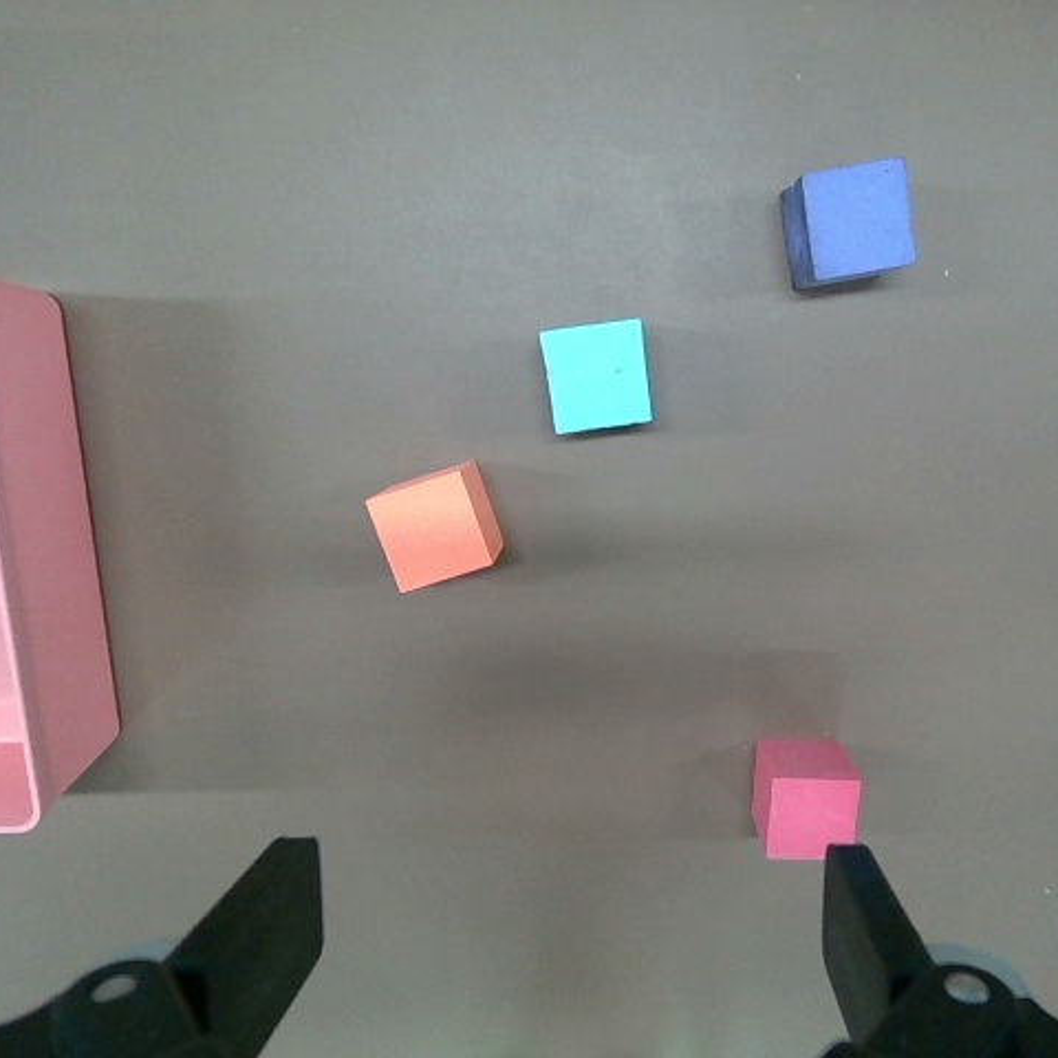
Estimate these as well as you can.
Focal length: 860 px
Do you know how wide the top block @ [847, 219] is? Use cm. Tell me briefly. The breadth of the top block @ [847, 219] is about 7.2 centimeters.
